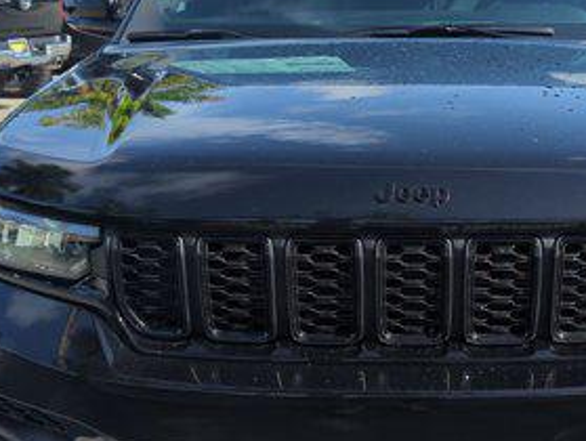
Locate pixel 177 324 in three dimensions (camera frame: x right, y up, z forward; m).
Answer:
(-0.20, -0.18, 1.99)

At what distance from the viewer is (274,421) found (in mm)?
1897

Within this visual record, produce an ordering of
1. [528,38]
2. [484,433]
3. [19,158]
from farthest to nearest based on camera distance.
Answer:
[528,38], [19,158], [484,433]

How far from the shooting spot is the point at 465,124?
2.11 metres

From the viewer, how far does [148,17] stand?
11.1ft

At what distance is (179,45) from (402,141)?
1228 mm

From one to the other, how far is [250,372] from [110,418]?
0.26 metres

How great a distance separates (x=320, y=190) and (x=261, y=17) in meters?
1.40

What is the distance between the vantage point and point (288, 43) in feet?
9.80

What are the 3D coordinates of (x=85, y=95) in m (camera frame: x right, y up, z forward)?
(-0.48, 0.29, 2.63)

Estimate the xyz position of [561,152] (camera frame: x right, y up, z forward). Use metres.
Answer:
(0.49, 0.12, 1.99)

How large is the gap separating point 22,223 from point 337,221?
2.01 ft

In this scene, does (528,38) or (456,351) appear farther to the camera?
(528,38)

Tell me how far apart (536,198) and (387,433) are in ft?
1.55

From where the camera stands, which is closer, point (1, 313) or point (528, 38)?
point (1, 313)

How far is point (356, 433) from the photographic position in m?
1.89

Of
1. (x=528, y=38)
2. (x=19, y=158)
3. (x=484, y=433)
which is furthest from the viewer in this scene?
(x=528, y=38)

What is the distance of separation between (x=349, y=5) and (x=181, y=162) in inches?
53.2

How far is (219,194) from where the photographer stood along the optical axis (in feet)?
6.48

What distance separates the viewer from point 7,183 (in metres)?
2.20

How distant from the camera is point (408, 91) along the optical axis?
92.4 inches

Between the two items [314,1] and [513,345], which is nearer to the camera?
[513,345]

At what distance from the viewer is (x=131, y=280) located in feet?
6.62
